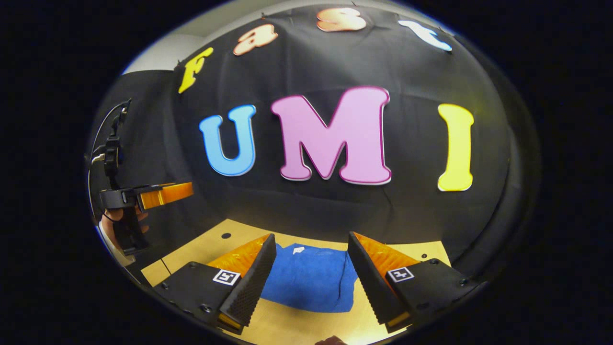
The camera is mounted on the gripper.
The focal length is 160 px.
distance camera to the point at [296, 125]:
453 mm
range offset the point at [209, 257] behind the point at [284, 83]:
73 mm
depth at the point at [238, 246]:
588 mm
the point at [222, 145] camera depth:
597 mm
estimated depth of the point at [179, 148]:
671 mm
